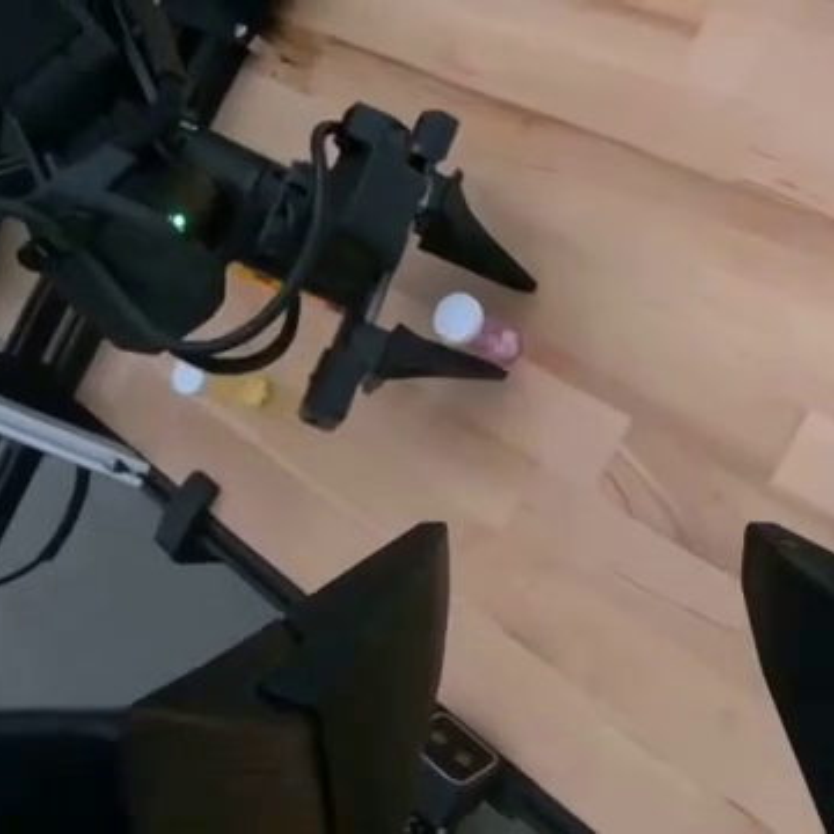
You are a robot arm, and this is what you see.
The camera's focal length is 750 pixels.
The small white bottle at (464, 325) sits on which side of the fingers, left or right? left
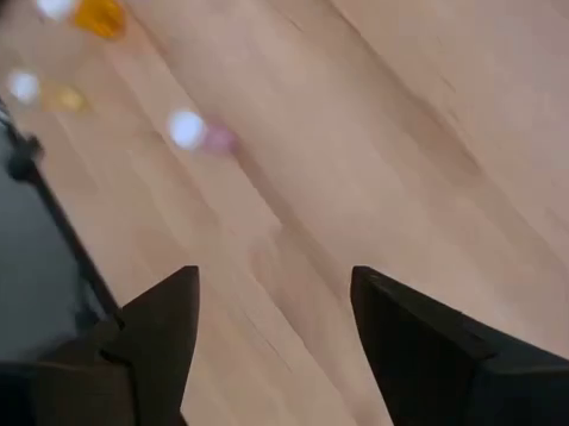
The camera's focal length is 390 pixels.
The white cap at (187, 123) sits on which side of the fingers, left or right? left
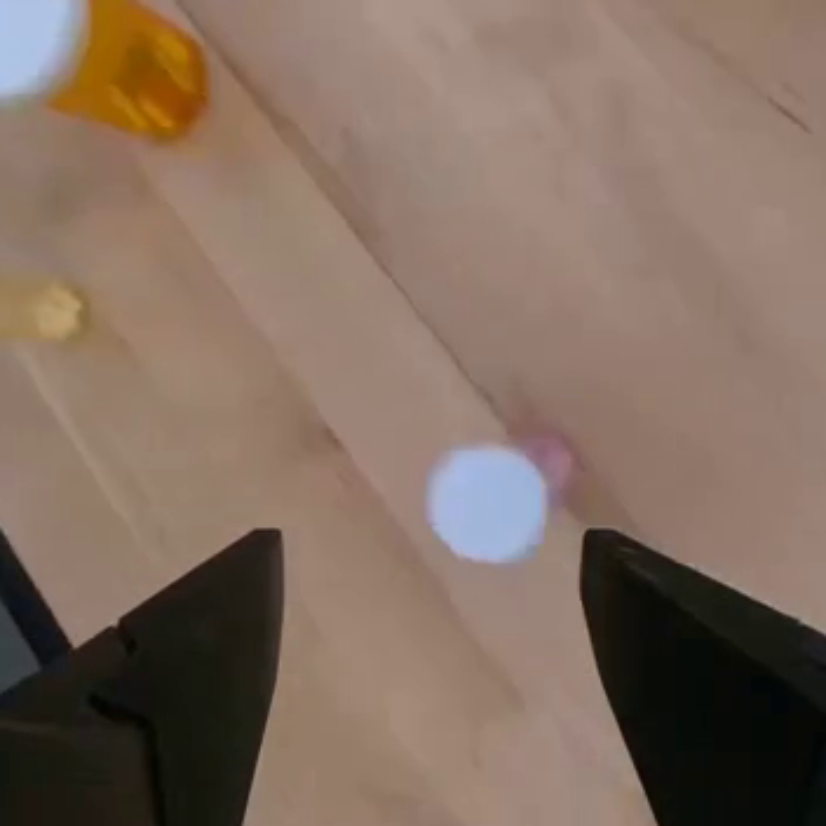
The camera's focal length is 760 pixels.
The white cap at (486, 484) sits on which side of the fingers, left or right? right
